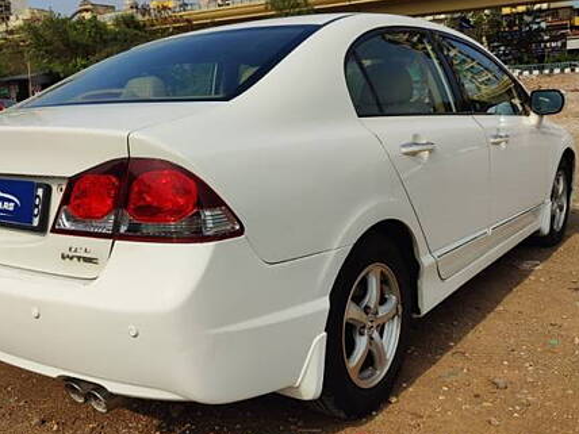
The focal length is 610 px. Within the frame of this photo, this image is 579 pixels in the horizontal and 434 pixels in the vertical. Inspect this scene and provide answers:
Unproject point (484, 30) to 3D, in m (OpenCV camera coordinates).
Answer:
(19.86, -19.02, 63.17)

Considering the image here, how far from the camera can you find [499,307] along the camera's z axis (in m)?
3.58

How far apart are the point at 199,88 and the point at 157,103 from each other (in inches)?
8.9

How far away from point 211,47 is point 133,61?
42 cm

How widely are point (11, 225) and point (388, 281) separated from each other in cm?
147

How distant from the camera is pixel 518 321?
133 inches

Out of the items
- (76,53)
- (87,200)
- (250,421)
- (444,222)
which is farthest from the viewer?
(76,53)

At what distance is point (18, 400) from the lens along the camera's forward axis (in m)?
2.58

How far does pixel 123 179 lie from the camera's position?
177 cm

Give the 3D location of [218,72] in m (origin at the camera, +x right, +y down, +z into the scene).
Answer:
(-0.28, -0.56, 2.37)

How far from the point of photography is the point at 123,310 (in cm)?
173

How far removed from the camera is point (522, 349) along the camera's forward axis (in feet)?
9.95

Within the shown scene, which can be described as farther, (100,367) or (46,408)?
(46,408)

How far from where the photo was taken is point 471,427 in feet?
7.80

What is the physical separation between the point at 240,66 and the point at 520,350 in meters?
1.92

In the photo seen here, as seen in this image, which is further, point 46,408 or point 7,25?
point 7,25

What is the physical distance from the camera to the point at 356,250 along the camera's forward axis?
89.1 inches

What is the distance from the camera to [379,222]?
238 centimetres

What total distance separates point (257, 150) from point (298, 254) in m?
0.36

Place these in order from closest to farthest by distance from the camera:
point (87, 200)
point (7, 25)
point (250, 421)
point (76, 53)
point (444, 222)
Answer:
point (87, 200) → point (250, 421) → point (444, 222) → point (76, 53) → point (7, 25)

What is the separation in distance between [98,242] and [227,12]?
50.6 m

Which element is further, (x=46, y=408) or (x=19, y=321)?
(x=46, y=408)

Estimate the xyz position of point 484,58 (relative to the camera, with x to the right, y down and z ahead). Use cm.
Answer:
(121, -98, 386)
